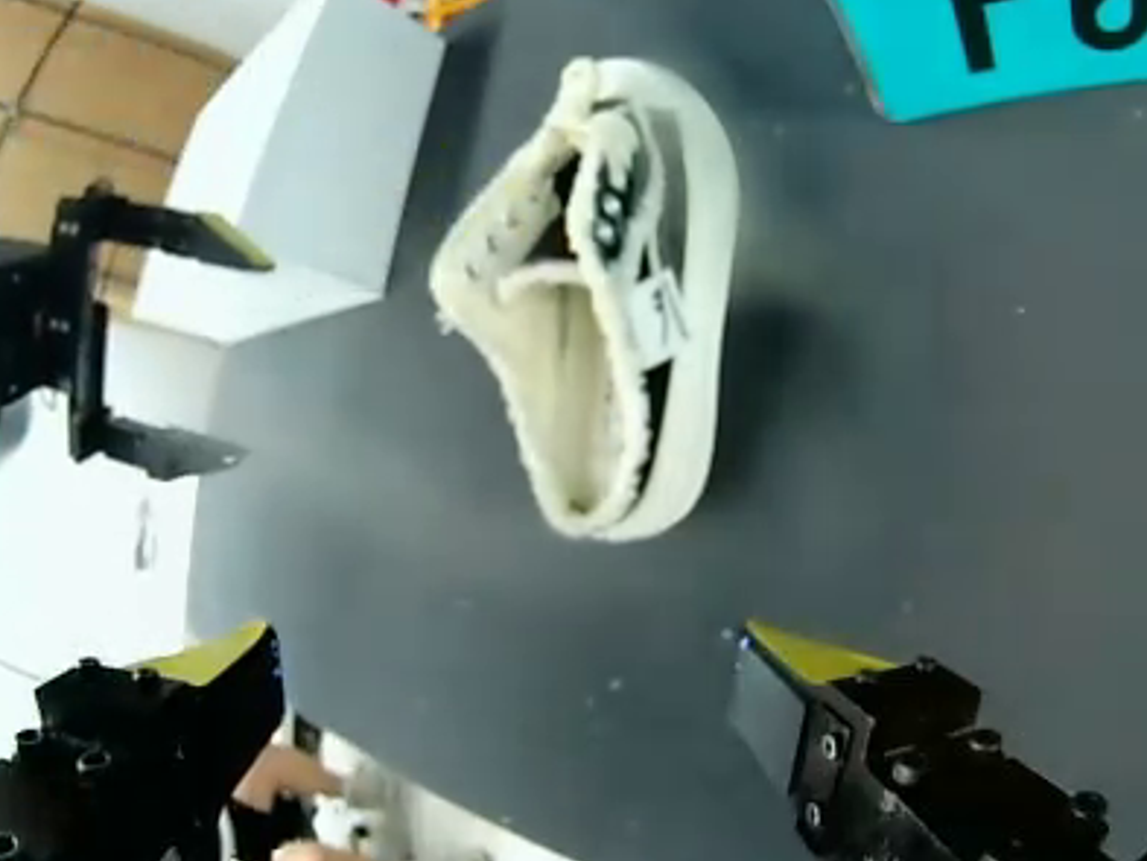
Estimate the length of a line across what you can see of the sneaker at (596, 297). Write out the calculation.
True size ≈ 13.6 cm
Edges: (430, 280), (726, 311)
Size in the image = √((726 - 430)² + (311 - 280)²) = 298 px
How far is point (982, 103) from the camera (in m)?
0.196
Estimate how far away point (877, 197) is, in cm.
23.6
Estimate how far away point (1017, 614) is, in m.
0.166
